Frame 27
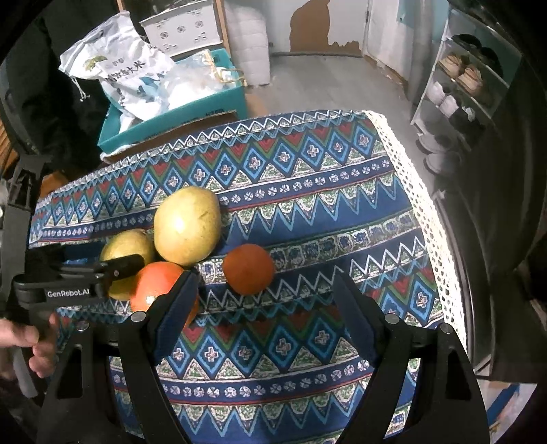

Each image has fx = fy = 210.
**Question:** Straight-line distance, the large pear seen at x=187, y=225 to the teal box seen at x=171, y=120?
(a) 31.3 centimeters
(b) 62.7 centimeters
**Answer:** a

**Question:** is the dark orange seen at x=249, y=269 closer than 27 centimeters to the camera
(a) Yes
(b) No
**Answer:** a

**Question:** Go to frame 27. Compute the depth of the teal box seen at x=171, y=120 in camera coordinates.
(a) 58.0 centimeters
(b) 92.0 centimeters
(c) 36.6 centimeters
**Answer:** c

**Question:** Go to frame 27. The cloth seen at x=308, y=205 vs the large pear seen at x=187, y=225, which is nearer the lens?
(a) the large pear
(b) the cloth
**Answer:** a

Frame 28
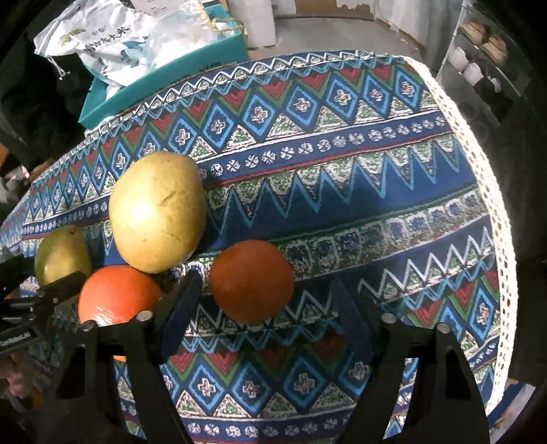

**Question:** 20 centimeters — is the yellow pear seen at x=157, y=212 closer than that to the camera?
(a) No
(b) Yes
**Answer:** b

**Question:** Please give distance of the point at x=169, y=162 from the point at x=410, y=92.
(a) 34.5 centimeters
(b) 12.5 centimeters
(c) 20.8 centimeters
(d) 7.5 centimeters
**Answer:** c

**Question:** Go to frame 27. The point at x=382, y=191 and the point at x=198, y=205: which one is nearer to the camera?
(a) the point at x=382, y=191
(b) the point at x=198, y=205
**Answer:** b

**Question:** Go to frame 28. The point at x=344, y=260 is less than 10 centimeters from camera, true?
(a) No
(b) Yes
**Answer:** a

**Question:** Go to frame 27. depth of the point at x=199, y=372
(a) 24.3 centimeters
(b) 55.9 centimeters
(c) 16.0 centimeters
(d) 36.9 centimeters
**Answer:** c

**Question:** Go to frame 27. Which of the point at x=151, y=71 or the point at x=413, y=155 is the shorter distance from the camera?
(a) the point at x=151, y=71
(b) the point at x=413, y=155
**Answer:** a

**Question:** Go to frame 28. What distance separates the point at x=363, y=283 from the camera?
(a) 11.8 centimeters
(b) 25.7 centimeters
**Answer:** a

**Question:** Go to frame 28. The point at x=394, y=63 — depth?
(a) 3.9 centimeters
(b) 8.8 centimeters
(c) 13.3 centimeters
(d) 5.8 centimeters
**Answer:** c

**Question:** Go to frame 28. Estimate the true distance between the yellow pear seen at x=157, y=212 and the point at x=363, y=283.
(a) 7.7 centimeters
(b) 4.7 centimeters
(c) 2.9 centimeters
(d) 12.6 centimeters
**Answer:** d

